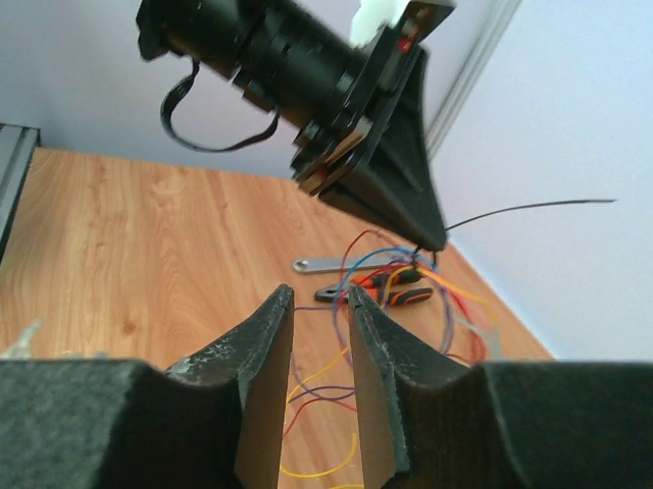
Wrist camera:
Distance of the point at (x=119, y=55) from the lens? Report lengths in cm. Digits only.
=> 57.4
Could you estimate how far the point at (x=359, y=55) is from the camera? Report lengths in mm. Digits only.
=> 214
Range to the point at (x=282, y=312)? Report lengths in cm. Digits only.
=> 11.5
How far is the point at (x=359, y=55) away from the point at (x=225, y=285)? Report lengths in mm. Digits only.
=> 344
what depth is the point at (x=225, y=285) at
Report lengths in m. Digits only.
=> 0.487
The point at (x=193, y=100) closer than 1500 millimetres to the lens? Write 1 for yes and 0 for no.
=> 1
